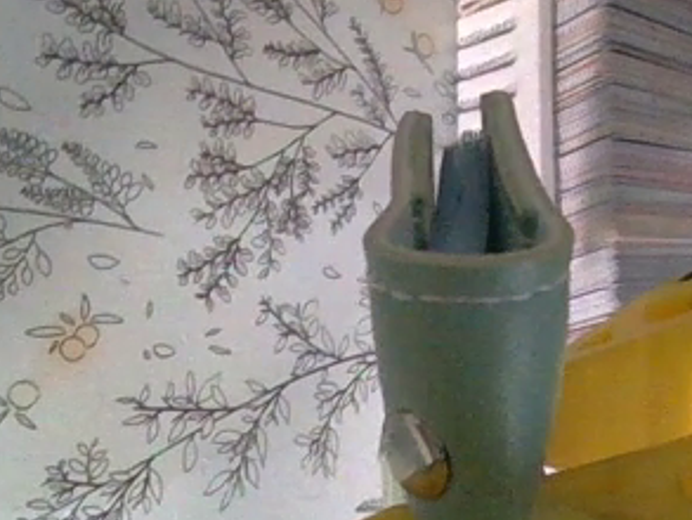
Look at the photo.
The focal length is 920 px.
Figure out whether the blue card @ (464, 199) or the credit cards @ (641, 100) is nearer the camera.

the blue card

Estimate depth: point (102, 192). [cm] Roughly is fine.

roughly 20cm

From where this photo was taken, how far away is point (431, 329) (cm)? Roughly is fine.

roughly 6cm

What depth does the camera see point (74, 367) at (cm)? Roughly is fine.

roughly 20cm

